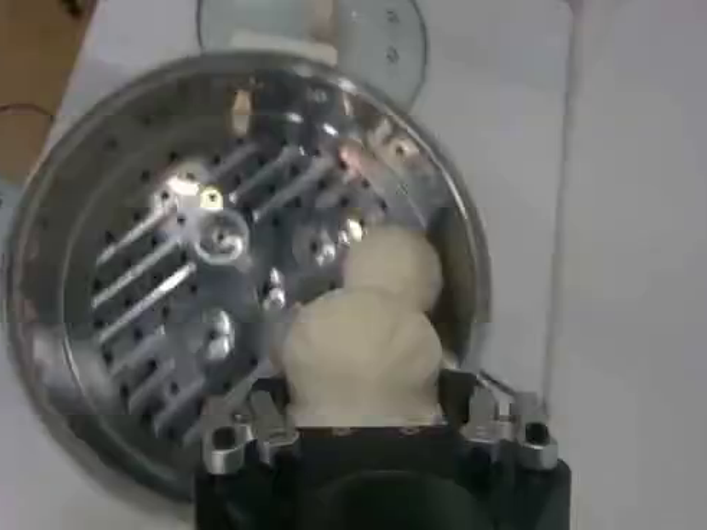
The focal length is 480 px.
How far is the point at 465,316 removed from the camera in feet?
1.04

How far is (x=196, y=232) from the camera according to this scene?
14.22 inches

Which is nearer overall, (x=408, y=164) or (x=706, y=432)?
(x=408, y=164)

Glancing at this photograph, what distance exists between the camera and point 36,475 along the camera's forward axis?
1.396 ft

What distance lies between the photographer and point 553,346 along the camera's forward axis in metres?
0.54

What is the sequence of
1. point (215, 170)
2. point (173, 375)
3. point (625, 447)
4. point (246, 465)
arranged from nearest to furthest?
1. point (246, 465)
2. point (173, 375)
3. point (215, 170)
4. point (625, 447)

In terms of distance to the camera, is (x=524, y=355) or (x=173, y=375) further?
(x=524, y=355)

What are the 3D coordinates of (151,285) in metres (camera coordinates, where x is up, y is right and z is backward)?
(-0.015, -0.148, -0.346)

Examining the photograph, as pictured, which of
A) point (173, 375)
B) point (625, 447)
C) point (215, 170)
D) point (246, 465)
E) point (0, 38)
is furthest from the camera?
point (0, 38)

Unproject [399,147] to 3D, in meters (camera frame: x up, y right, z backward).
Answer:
(0.086, 0.034, -0.355)

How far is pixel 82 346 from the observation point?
1.066 feet

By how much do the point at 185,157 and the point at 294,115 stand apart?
0.09 metres

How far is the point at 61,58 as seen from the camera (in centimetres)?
132.2

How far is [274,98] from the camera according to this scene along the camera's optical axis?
0.36 m

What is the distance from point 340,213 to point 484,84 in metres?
0.34

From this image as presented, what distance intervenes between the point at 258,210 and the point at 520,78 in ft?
1.41

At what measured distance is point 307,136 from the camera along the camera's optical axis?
0.39m

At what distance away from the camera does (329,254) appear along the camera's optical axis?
379 mm

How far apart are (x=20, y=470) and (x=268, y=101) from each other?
399 mm

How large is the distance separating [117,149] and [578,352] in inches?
19.40

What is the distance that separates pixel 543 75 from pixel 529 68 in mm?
22

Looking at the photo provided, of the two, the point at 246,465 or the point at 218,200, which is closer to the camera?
the point at 246,465

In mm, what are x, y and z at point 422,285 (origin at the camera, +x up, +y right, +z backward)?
(-15, 49, -337)
